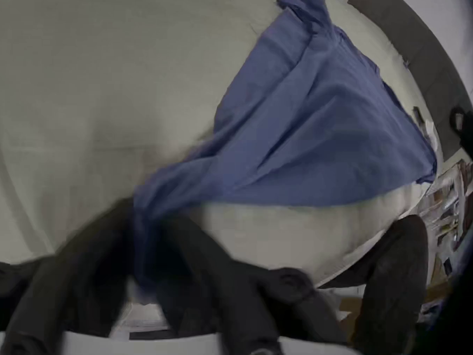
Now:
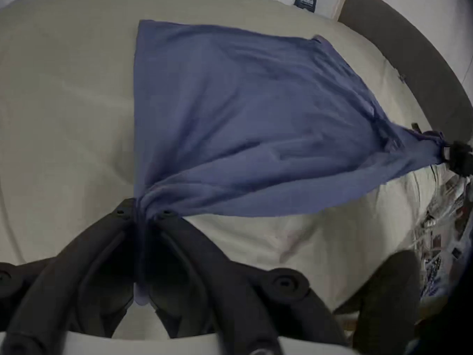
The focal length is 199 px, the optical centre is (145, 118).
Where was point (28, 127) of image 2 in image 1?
[33, 17]
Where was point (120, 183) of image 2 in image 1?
[127, 52]
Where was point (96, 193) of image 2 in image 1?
[99, 59]
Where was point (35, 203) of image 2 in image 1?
[27, 72]
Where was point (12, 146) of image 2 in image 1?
[12, 32]
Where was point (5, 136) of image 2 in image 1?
[6, 26]
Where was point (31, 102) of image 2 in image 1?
[38, 2]
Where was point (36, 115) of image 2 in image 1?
[42, 9]
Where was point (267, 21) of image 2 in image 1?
out of view
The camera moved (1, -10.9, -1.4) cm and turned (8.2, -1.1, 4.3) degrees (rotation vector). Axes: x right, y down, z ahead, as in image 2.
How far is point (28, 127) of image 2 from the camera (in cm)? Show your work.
Same point in image 1: (33, 17)
Lens distortion: too large to triangulate
Estimated depth ≈ 26.3 cm
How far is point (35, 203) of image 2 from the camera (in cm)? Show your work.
Same point in image 1: (27, 72)
Lens distortion: too large to triangulate
Estimated depth ≈ 19.4 cm
